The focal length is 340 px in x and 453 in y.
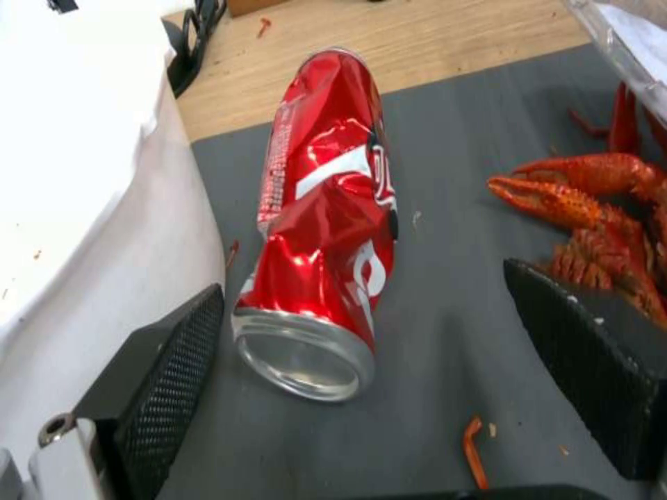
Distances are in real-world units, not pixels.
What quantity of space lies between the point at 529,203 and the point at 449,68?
131mm

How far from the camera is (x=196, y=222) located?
15.4 cm

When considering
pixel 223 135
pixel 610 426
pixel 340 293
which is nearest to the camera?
pixel 610 426

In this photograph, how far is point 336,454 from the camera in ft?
0.466

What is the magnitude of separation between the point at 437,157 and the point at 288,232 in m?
0.129

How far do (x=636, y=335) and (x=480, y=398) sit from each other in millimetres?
73

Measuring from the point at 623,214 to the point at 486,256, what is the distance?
0.058 m

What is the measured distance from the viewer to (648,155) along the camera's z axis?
165 mm

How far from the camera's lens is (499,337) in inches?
5.95

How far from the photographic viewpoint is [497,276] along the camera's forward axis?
0.547ft

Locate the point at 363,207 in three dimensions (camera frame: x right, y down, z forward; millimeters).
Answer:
(14, -15, 148)

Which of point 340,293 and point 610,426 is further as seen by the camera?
point 340,293

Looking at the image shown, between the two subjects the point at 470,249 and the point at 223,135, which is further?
the point at 223,135

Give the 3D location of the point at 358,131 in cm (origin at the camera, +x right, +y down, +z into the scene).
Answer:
(1.3, -4.5, 16.5)

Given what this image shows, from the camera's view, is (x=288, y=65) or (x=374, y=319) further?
(x=288, y=65)

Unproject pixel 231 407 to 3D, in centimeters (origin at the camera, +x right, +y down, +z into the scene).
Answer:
(-4.8, 5.5, 16.3)

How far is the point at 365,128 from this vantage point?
0.167 metres

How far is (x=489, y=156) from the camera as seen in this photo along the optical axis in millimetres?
208

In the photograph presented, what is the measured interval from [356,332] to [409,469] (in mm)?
50

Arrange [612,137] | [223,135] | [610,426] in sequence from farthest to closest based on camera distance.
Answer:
[223,135], [612,137], [610,426]

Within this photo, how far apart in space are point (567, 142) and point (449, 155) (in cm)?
6.6

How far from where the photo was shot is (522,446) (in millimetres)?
128

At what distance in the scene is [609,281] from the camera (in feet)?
0.424
